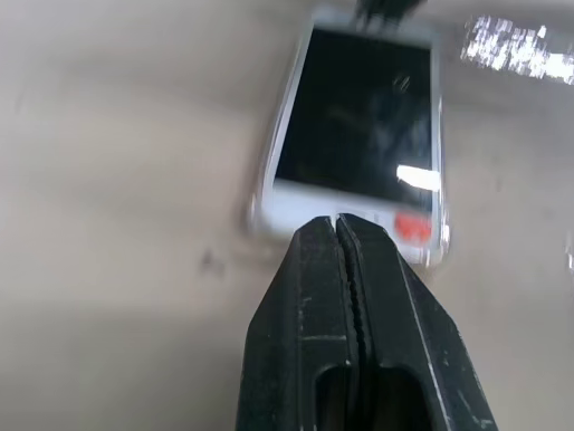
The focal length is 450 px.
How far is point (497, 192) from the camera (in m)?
0.141
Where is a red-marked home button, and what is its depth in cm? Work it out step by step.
Pixel: (413, 229)
Opposite edges: (394, 226), (432, 232)
Span in pixels = √((432 − 394)² + (232 − 226)²) = 38 px
True span ≈ 1.1 cm
Distance from the camera = focal length × true span ÷ span in pixels = 450 × 1.1 ÷ 38 = 13.0 cm
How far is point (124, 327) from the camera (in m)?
0.101
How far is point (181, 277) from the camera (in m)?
0.112
